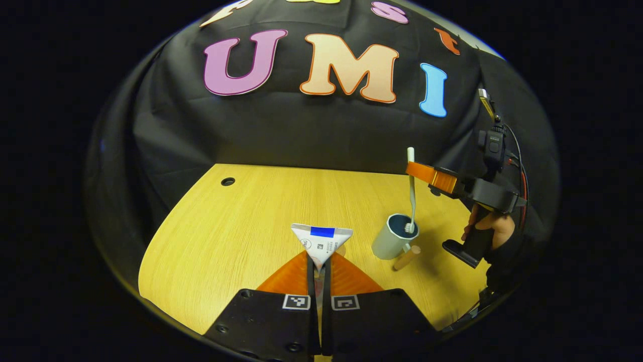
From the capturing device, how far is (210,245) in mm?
310

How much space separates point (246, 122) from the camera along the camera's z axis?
19.60 inches

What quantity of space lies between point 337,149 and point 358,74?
0.340m

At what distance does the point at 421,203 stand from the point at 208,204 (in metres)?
0.784

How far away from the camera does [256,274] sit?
278 mm

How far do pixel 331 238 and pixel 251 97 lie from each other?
0.551 meters

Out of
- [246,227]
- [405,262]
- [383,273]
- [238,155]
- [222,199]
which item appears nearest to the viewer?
[405,262]

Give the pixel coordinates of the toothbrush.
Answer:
(412, 191)

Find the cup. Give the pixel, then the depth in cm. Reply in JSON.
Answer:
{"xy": [392, 242], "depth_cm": 30.0}

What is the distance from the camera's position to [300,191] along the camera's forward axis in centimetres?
55.0

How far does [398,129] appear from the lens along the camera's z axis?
1.855 feet

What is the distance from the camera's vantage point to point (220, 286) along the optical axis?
0.737 ft

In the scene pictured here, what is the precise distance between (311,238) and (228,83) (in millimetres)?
590

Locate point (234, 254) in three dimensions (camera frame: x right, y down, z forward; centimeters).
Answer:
(-20.4, 18.9, 30.8)

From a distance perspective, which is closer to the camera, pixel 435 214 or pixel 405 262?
pixel 405 262

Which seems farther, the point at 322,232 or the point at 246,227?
the point at 246,227

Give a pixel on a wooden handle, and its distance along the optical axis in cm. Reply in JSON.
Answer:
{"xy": [407, 257], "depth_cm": 26.3}

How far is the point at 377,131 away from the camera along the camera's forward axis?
1.873ft

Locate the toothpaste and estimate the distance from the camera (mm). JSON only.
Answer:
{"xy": [322, 242], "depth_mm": 123}

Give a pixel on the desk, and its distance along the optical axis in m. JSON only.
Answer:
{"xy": [241, 226], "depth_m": 0.387}

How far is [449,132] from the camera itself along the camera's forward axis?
1.880 feet

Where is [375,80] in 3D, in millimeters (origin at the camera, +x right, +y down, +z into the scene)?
(192, -417, 431)
